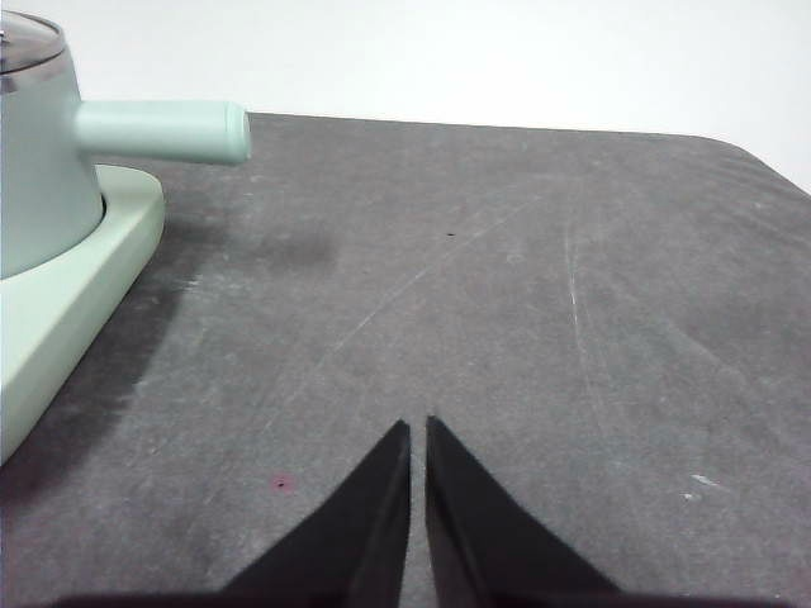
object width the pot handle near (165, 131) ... 3 cm.
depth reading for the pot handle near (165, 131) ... 28 cm.
